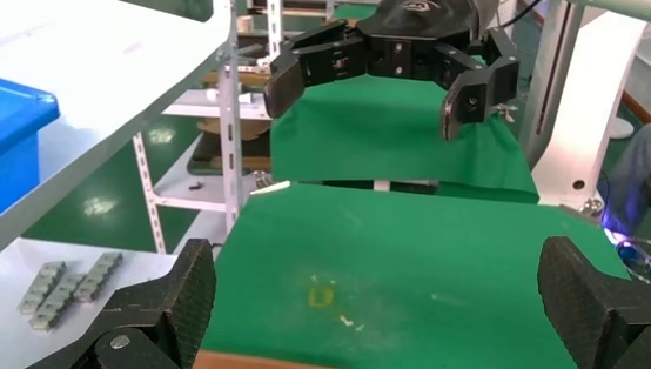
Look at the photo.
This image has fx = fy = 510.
Of the point at (53, 273) and the point at (129, 314), the one farther from the camera is the point at (53, 273).
In this image, the depth of the point at (343, 162) is roughly 1486 mm.
The camera sees the point at (32, 35) at a depth of 640 mm.
The point at (343, 162) and the point at (32, 35) sit about 947 mm from each other.
The point at (349, 39) has a depth from the camera of 343 mm.
The picture puts the point at (323, 134) at a depth of 1451 mm.
